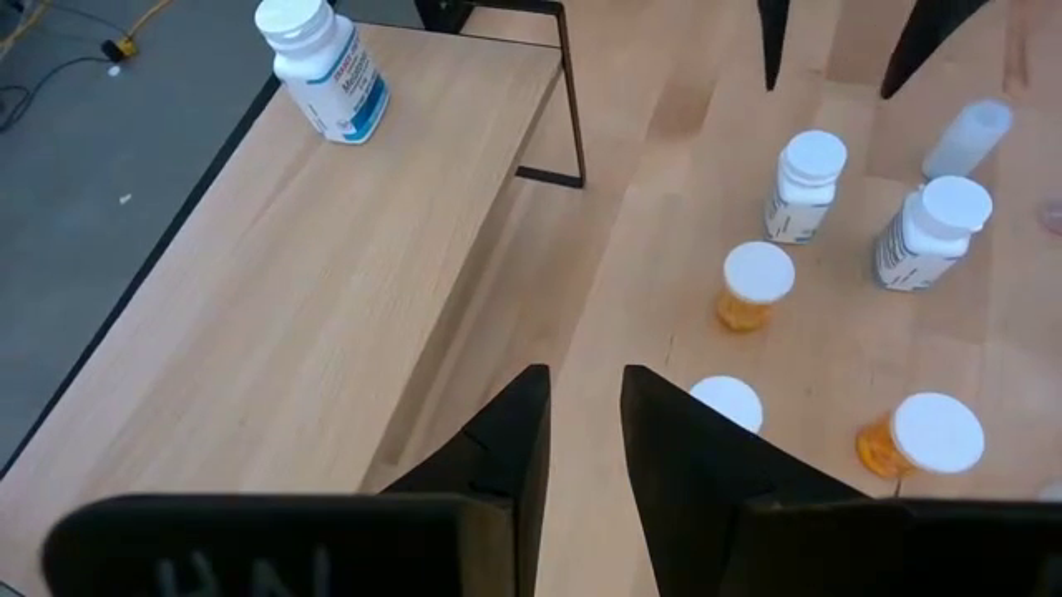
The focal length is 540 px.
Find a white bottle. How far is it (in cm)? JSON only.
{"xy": [326, 72], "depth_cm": 31.0}
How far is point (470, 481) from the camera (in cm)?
6.2
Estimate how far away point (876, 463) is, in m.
0.353
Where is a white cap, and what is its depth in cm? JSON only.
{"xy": [938, 433], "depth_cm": 30.2}
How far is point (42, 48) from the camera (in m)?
2.160
